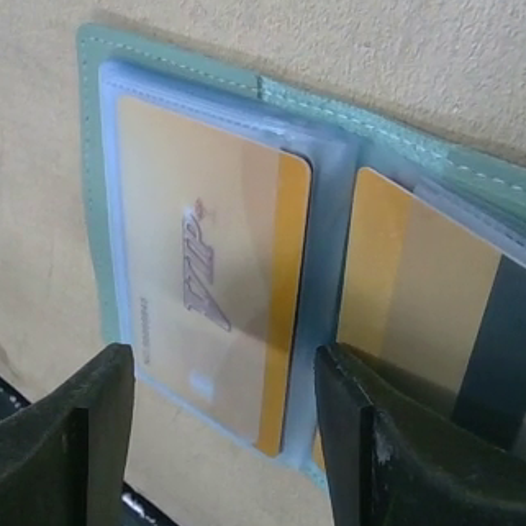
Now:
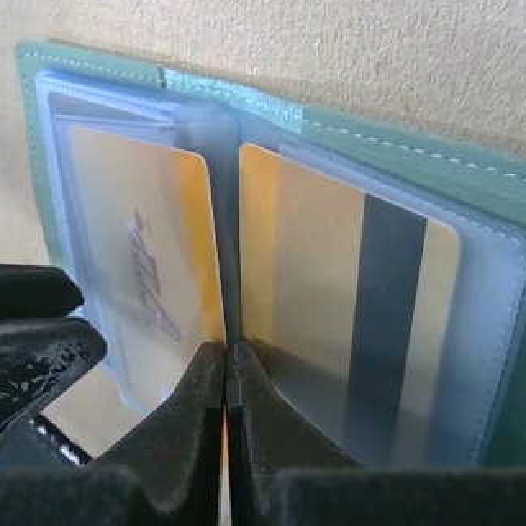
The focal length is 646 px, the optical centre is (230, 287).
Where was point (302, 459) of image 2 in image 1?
on the gripper
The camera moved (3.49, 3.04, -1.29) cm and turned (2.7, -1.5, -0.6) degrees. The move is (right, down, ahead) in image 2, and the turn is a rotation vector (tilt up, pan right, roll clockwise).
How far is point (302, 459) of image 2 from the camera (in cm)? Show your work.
In image 1: it moves with the camera, so can't triangulate
Depth ≈ 8.2 cm
